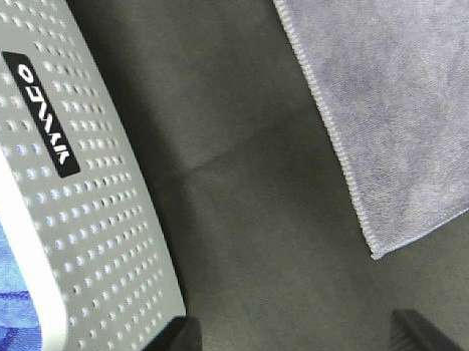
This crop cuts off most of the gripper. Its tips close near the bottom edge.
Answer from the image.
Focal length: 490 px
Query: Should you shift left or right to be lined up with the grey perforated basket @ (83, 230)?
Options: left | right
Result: left
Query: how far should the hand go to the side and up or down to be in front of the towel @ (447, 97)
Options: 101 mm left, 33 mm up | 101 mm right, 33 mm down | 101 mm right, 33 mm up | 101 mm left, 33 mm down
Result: 101 mm right, 33 mm up
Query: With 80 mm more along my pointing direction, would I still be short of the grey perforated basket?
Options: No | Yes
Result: Yes
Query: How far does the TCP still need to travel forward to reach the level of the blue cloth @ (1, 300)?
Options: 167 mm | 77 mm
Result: 167 mm
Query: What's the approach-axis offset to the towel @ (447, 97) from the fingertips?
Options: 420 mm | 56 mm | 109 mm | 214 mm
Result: 214 mm
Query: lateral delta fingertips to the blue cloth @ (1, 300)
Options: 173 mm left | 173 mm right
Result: 173 mm left
